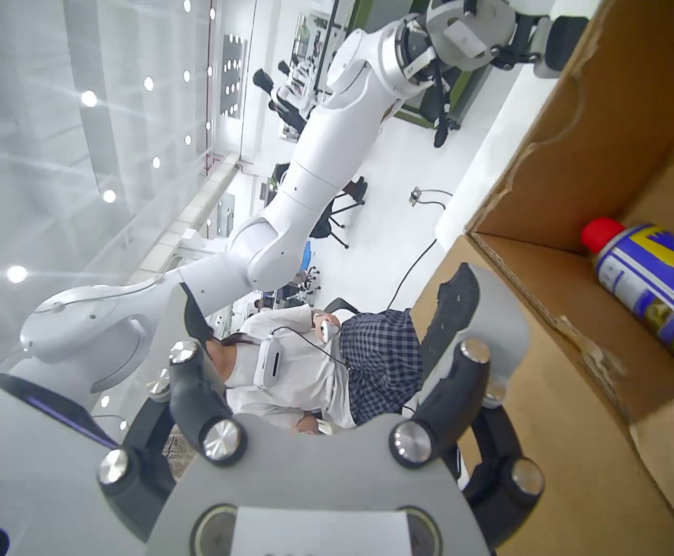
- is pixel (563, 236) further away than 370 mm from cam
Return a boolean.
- False
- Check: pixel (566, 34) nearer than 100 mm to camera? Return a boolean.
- False
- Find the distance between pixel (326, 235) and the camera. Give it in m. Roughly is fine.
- Around 2.97 m
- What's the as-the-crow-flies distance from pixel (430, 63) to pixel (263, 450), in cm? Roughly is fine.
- Around 32 cm
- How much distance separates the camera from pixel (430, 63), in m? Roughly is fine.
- Around 0.23 m
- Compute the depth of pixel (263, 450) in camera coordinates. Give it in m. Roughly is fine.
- Around 0.06 m
